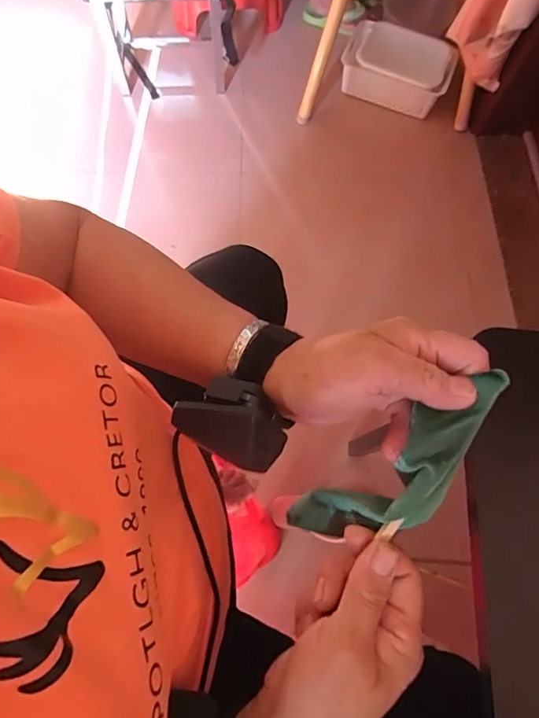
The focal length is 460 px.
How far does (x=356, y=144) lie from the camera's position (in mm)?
1271

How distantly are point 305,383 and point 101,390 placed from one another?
0.108m

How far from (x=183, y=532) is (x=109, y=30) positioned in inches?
52.93

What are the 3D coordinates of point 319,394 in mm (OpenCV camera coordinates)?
(28, 17, 261)

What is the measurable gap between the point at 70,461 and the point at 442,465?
0.623 feet

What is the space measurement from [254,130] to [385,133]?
390 mm

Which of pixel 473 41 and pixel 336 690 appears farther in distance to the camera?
pixel 473 41

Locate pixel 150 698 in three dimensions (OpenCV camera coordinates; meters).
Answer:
(-0.050, 0.141, 0.216)

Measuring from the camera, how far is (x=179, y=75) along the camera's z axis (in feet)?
4.431

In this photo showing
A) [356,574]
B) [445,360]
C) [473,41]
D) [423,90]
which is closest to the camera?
[445,360]

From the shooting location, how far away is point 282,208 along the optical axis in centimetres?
124.5

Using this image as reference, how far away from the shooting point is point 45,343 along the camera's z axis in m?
0.220

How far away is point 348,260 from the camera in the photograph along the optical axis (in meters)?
1.197

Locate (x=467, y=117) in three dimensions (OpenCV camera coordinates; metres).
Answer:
(0.578, -0.714, 1.272)

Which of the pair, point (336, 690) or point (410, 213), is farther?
point (410, 213)

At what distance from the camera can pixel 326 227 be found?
1220mm

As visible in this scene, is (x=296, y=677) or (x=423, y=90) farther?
(x=423, y=90)

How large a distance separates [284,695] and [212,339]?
0.635 ft

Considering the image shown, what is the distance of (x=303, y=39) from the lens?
4.634ft

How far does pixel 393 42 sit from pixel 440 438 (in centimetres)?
145.8

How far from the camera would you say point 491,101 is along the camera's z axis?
46.94 inches

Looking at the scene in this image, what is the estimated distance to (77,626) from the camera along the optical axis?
19.6 cm

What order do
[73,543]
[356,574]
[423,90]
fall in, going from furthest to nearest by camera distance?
[423,90] > [356,574] > [73,543]
